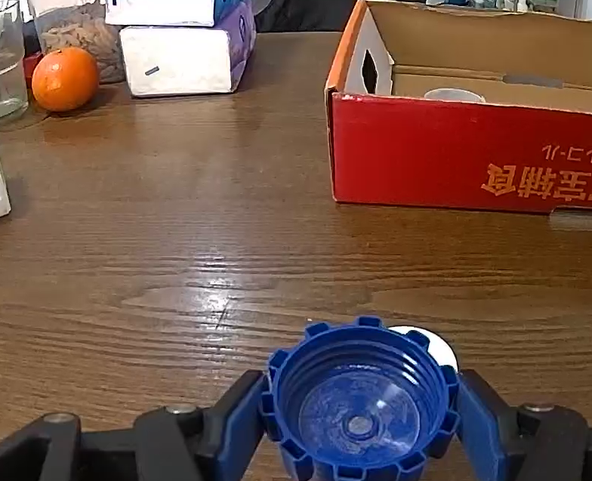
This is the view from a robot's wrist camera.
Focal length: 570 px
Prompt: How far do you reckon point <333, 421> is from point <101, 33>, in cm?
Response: 47.1 cm.

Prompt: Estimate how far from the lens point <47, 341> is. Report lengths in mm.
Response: 257 mm.

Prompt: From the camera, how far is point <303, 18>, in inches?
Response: 66.9 in.

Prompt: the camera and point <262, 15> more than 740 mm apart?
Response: Yes.

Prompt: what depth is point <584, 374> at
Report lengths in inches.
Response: 8.6 in.

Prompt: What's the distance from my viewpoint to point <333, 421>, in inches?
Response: 5.7 in.

